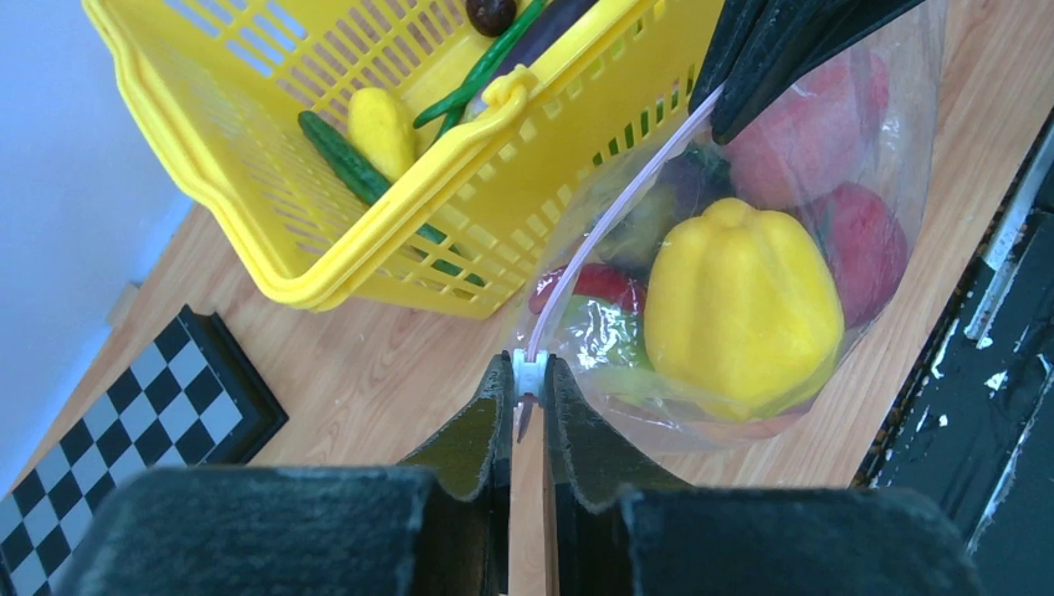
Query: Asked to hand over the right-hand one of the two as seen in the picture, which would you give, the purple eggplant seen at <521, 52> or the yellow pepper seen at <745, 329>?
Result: the yellow pepper
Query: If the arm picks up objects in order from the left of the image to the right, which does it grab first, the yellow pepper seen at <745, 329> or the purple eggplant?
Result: the purple eggplant
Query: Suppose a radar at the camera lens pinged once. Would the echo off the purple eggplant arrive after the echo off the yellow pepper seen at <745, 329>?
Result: yes
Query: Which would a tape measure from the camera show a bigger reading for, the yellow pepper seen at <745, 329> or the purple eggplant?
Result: the purple eggplant
